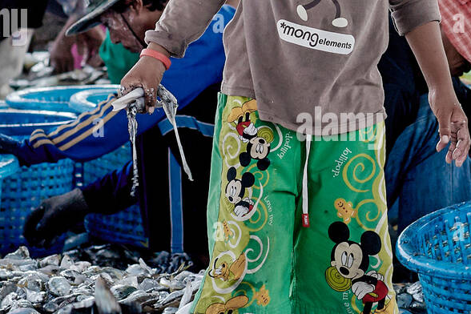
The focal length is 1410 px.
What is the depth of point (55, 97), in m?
5.291
